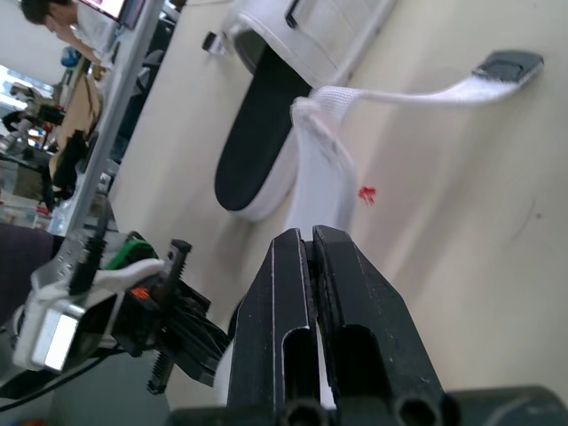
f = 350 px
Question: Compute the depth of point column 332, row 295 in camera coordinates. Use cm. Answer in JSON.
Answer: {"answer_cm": 6.8}

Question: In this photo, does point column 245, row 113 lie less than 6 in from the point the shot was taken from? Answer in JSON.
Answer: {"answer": false}

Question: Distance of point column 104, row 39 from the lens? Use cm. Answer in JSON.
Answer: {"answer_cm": 124.5}

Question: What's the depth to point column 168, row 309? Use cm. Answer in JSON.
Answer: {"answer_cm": 23.1}

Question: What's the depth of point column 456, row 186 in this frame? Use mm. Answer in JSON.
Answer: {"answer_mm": 173}

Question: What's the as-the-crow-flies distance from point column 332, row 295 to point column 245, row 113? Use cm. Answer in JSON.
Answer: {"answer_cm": 25.1}

